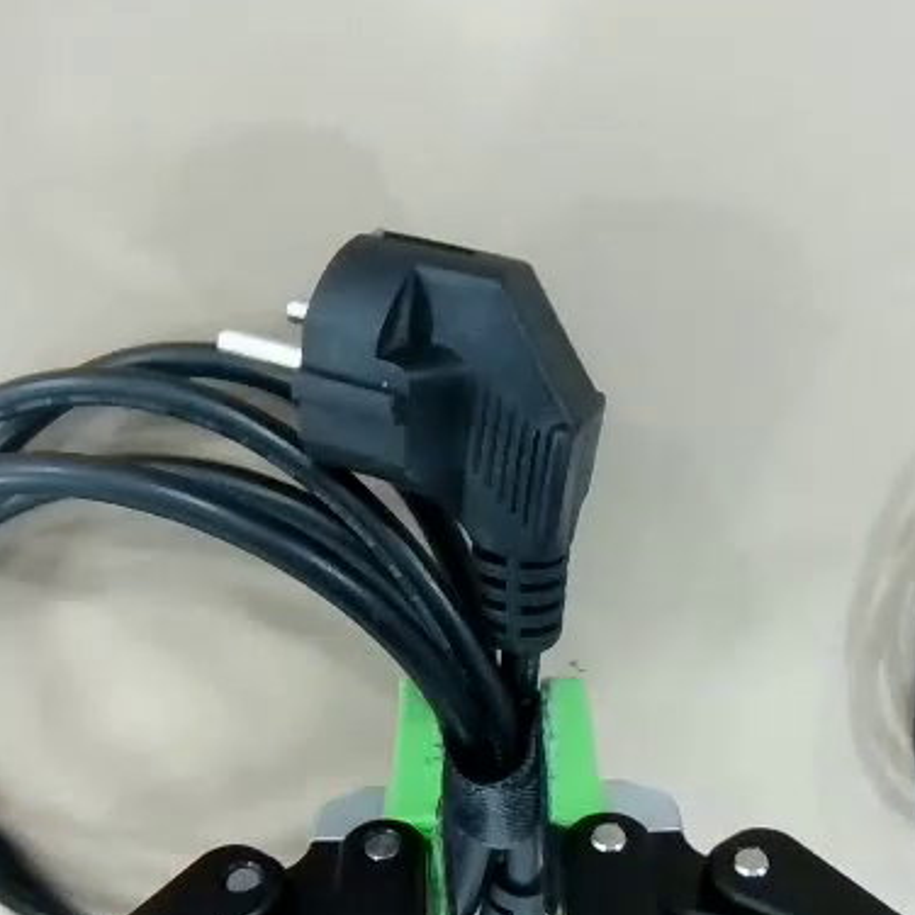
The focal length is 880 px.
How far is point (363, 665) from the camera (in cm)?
17.6
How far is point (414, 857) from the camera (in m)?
0.104
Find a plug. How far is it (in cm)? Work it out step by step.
Location: (444, 383)
Edge pixels: (333, 257), (571, 541)
Span in the image = √((571 - 333)² + (541 - 257)²) = 371 px
True span ≈ 5.0 cm
Depth = focal length × true span / span in the image = 880 × 5.0 / 371 = 11.9 cm
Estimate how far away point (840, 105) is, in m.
0.147
